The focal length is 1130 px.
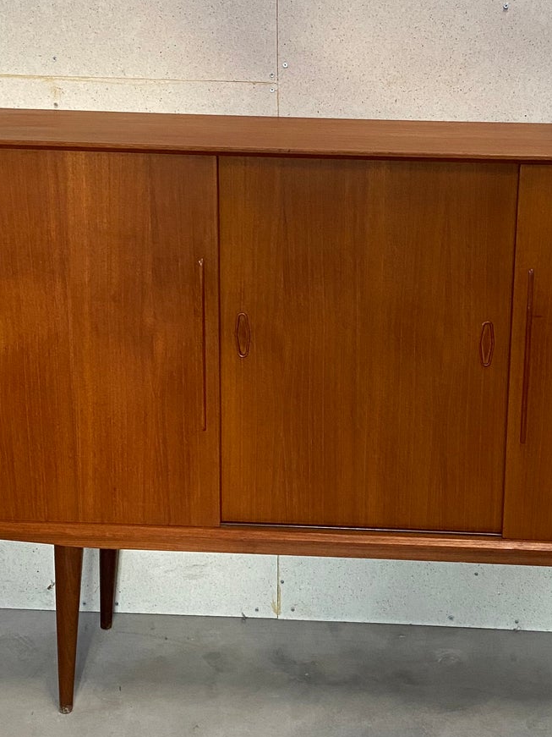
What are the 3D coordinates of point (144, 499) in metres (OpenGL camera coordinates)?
(-0.25, -0.25, -2.23)

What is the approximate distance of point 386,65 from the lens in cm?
233

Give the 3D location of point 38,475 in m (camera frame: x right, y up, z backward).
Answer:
(-0.46, -0.20, -2.24)

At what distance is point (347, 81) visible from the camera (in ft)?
7.72

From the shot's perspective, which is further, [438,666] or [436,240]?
[438,666]

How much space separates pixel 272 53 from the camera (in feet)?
7.72

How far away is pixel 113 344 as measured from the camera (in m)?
2.14

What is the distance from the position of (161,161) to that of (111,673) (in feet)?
3.89

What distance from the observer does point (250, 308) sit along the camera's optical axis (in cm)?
208

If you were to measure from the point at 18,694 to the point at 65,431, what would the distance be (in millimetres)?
665

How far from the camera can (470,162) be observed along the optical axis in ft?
6.33

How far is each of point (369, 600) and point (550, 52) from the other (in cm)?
133

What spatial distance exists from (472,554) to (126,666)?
34.3 inches

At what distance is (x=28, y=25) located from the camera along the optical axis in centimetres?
240

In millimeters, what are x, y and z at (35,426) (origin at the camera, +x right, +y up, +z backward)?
(-457, -107, -2205)

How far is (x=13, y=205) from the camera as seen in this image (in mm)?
2065

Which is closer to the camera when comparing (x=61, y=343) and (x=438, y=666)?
(x=61, y=343)

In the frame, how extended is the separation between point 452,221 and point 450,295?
0.45 feet

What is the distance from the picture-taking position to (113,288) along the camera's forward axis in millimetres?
2097

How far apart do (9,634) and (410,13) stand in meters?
1.68
